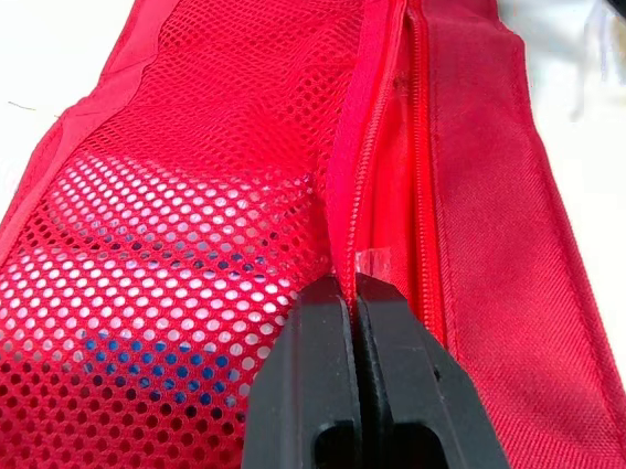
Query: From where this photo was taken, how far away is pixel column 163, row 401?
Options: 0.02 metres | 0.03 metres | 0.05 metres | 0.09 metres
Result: 0.09 metres
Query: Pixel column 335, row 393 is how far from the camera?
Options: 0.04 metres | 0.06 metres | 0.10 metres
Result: 0.06 metres
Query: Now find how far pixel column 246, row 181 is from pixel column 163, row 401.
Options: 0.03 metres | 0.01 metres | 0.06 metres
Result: 0.06 metres
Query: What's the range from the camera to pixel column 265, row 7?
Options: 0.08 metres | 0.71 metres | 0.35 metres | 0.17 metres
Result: 0.17 metres
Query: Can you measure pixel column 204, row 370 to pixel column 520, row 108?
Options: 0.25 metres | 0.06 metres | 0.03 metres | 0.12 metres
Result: 0.12 metres
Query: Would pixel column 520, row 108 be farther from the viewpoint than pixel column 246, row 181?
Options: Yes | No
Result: Yes
